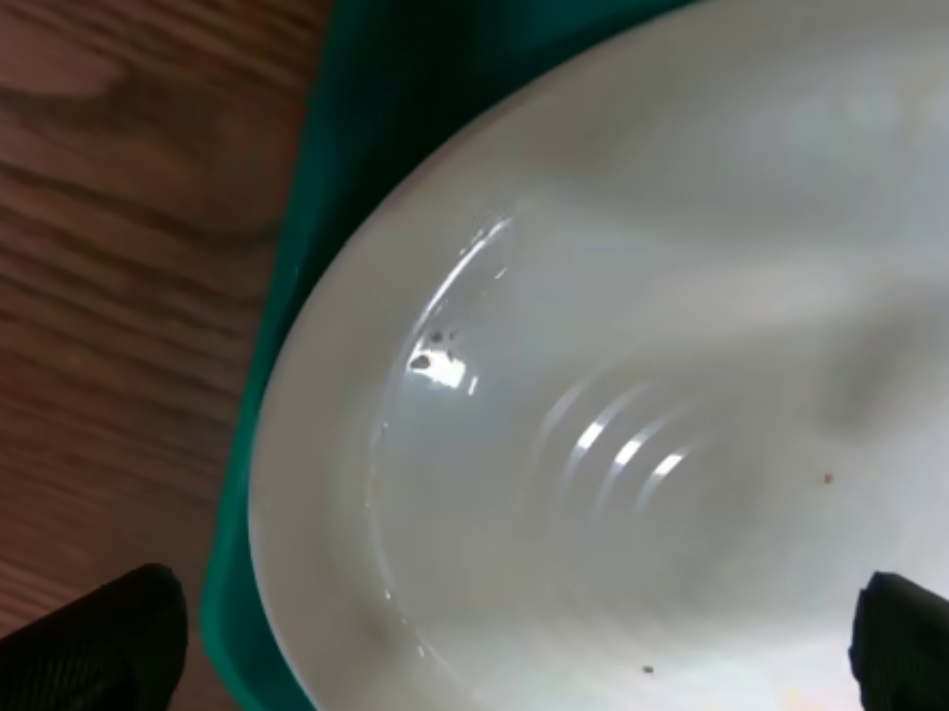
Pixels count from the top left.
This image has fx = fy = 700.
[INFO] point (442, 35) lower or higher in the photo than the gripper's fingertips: higher
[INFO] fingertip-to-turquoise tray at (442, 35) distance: 7.9 cm
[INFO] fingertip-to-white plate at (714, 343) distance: 5.2 cm
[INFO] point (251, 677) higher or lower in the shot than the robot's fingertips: lower
